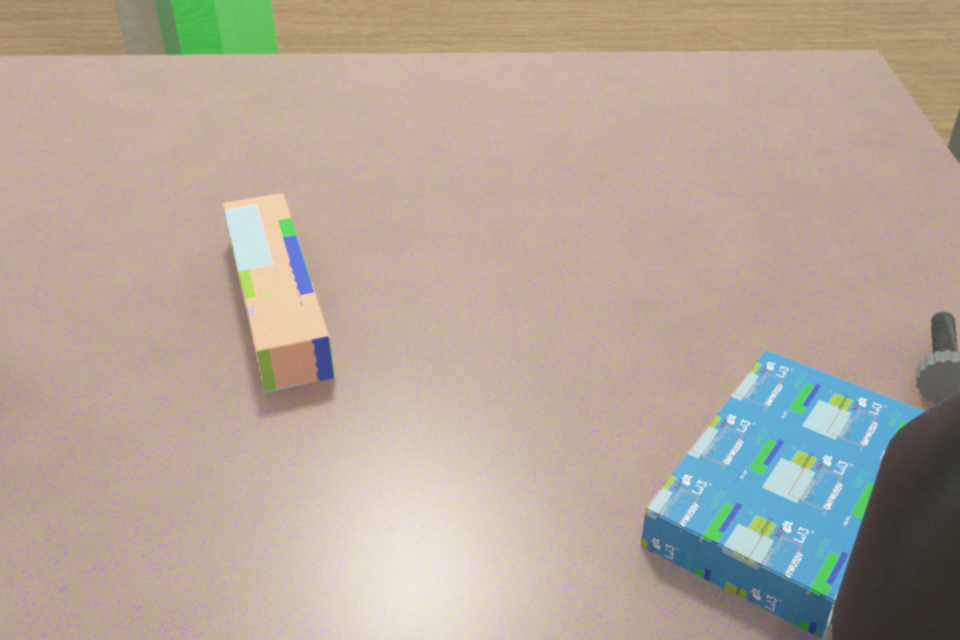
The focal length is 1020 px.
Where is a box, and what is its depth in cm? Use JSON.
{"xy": [278, 294], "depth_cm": 72.1}
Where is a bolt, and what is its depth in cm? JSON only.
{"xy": [943, 362], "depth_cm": 66.0}
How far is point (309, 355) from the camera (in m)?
0.689
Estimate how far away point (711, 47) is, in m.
2.763
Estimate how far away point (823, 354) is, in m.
0.722
